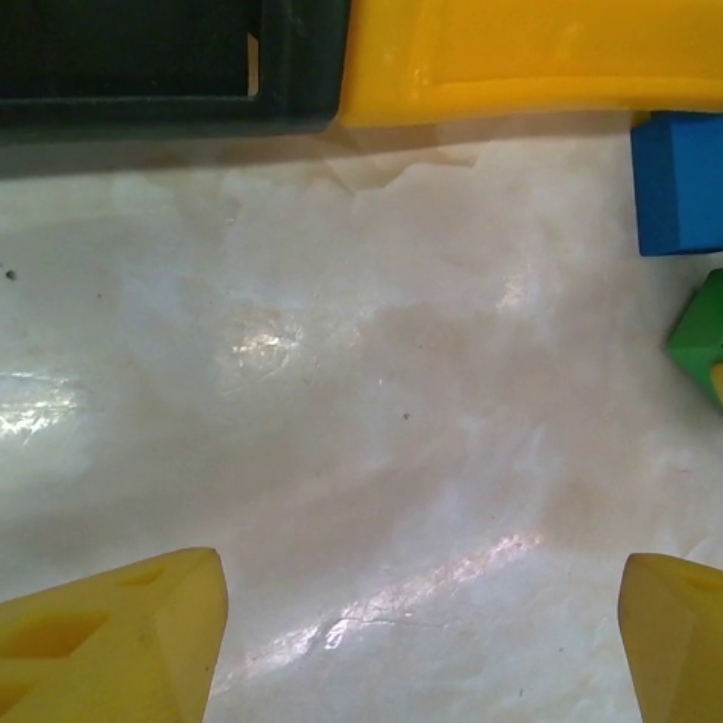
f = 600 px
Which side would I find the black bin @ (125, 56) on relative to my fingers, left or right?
Left

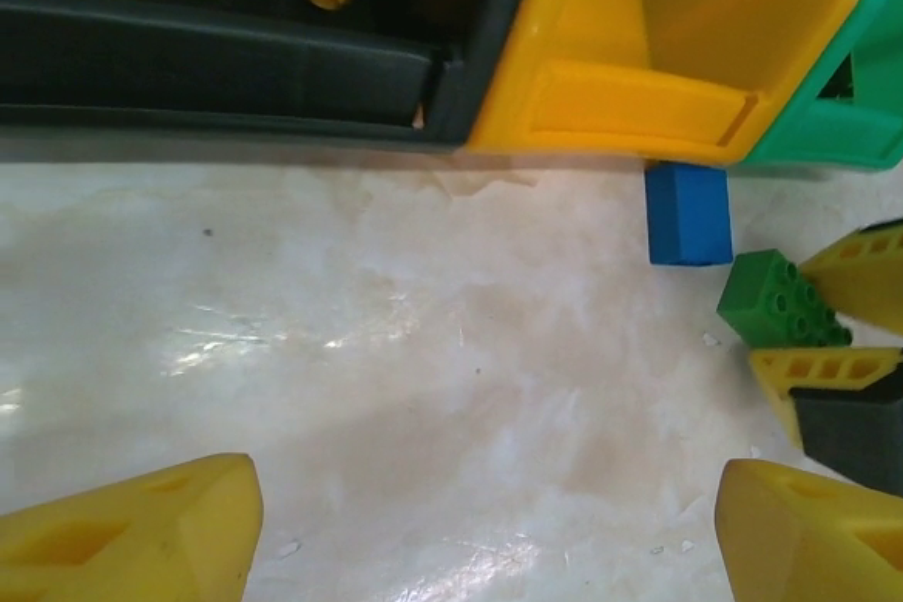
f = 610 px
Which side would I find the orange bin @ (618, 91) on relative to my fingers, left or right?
Right

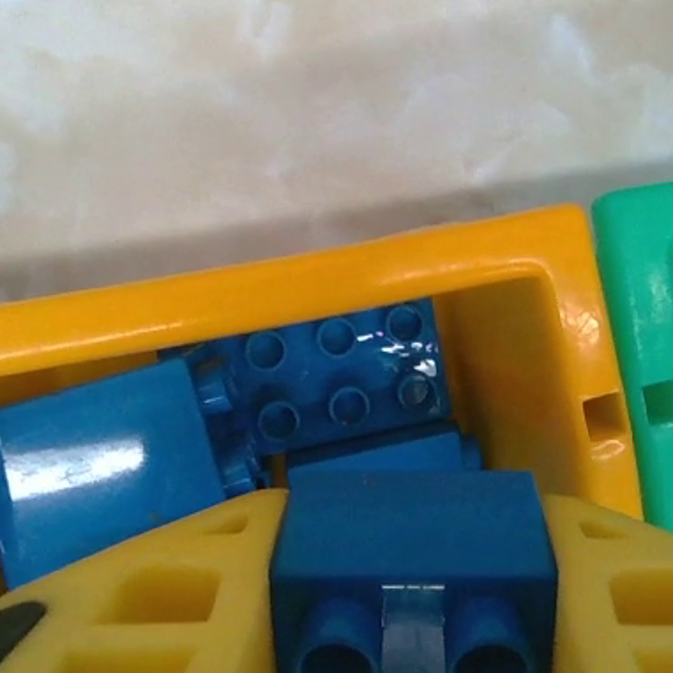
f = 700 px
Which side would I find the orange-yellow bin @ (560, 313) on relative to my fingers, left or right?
Right

